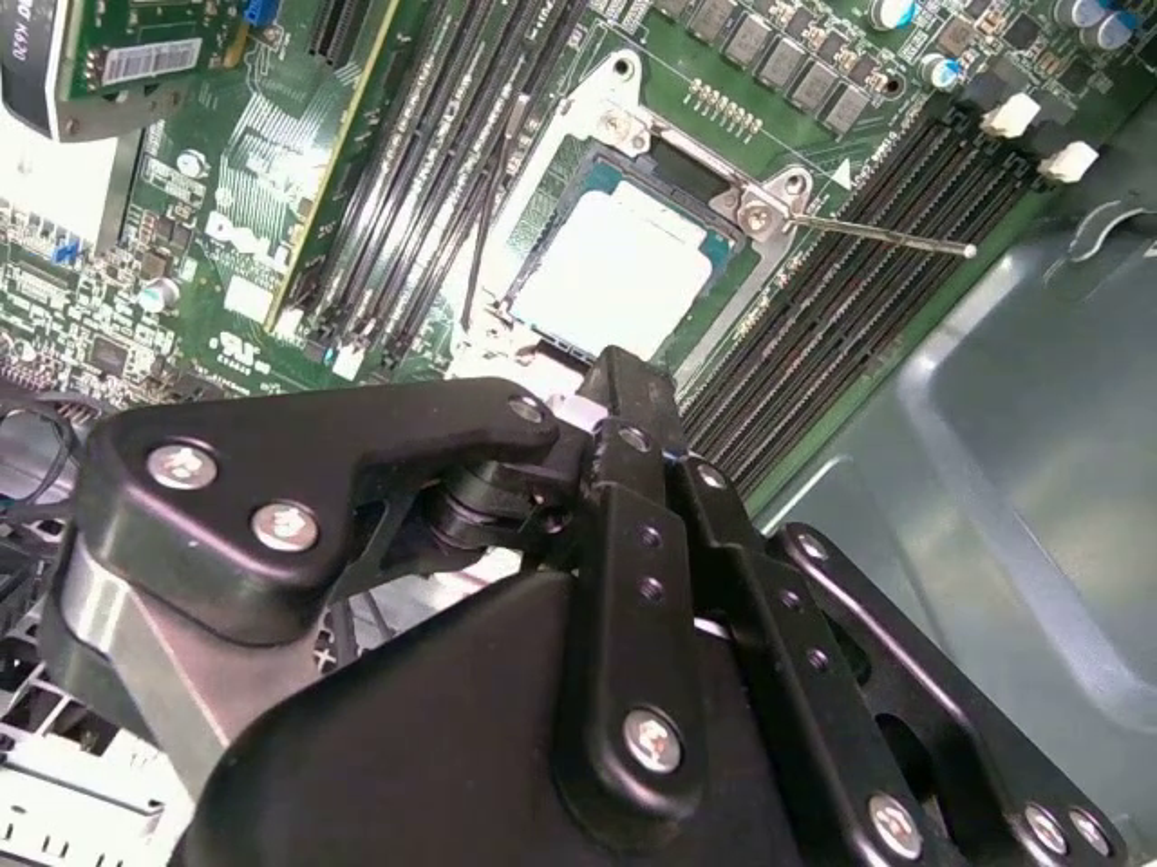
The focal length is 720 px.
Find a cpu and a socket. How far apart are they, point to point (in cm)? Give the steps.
Cpu: at (615, 270), depth ≈ 20.7 cm
Socket: at (543, 179), depth ≈ 20.1 cm
Difference across the image ≈ 3.2 cm
Depth difference = 20.7 - 20.1 = 0.6 cm
Total distance = √(difference across the image² + depth difference²) = √(3.2² + 0.6²) = 3.3 cm
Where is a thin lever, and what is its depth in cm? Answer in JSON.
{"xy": [886, 235], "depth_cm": 19.8}
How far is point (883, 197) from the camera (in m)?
0.199
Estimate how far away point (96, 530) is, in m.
0.067
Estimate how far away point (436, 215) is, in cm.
20.8
